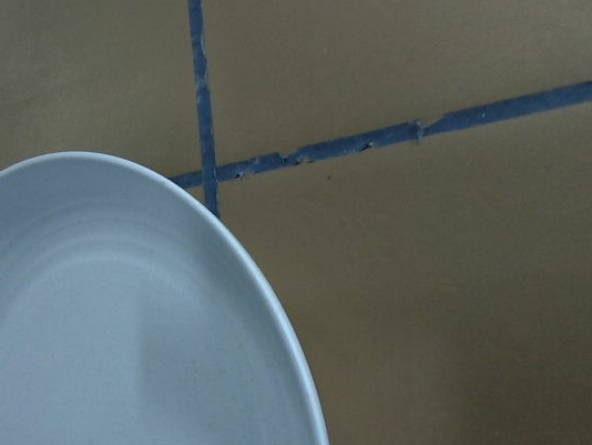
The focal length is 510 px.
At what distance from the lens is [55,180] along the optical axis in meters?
0.194

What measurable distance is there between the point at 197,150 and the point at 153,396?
167 mm

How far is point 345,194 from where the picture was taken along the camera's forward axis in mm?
277

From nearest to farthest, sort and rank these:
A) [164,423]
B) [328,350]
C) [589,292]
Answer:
[164,423], [589,292], [328,350]

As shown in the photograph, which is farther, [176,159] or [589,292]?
[176,159]

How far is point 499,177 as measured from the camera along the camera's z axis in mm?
250

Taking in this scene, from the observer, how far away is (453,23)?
26.7 cm

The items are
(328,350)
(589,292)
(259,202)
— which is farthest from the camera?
(259,202)

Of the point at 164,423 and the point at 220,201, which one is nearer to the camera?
the point at 164,423

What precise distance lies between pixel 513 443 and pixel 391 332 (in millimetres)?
71

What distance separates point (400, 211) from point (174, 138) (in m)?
0.151

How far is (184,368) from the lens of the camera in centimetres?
19.0

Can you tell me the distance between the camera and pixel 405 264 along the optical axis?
0.261 m

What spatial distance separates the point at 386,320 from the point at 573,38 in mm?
163

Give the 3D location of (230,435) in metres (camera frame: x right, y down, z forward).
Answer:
(-0.023, 0.076, 0.183)

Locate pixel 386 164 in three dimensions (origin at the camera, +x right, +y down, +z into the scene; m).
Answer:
(0.048, -0.030, 0.271)

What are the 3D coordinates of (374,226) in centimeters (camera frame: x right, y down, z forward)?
(4.1, 0.2, 26.9)

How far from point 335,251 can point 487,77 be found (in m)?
0.117

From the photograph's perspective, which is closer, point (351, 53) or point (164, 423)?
point (164, 423)

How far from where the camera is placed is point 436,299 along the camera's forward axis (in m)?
0.254

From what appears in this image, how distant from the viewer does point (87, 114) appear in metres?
0.354

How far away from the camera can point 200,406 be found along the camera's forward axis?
187mm

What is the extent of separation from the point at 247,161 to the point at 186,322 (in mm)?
132
